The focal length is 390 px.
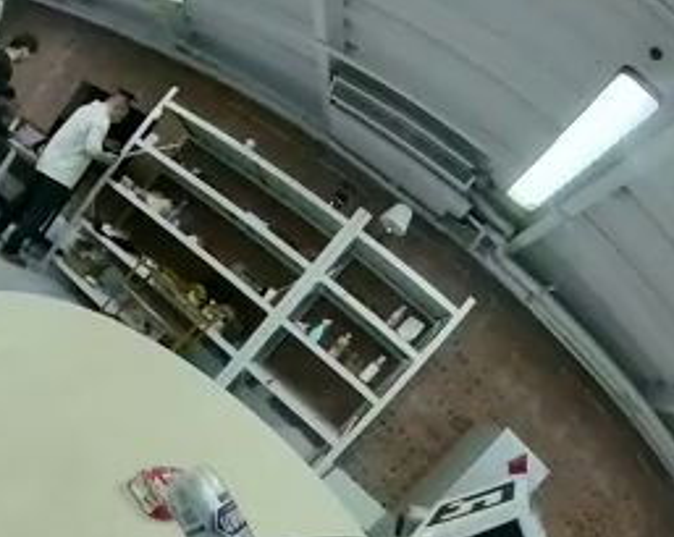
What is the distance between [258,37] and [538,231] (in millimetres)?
2936

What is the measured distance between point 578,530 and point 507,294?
2.316 m

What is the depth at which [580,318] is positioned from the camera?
362.7 cm

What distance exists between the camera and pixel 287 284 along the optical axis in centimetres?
348.7

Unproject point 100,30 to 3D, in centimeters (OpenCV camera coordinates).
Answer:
(-273.7, -326.8, 442.9)

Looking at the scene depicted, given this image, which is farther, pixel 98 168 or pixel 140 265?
pixel 98 168

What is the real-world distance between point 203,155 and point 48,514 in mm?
3997

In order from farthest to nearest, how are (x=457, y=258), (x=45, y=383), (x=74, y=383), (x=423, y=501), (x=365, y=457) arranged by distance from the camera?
(x=457, y=258)
(x=365, y=457)
(x=423, y=501)
(x=74, y=383)
(x=45, y=383)

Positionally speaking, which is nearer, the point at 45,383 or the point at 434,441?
the point at 45,383

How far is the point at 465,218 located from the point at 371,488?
7.925 feet

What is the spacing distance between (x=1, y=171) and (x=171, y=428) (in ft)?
13.598

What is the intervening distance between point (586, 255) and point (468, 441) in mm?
1702

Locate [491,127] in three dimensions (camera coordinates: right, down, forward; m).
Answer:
(1.065, -0.988, 2.834)

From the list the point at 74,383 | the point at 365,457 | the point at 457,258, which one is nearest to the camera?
the point at 74,383

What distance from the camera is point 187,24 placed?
13.476 feet

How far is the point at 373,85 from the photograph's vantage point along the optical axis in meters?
3.052

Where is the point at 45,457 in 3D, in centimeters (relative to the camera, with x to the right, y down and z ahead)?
(-28.8, 17.7, 29.2)

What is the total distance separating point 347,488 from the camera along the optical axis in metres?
3.117

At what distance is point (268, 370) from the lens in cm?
331.8

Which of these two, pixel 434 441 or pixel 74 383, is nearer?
pixel 74 383

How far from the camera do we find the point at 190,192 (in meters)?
3.700

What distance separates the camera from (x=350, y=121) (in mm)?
3324

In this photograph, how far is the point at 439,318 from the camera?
129.95 inches
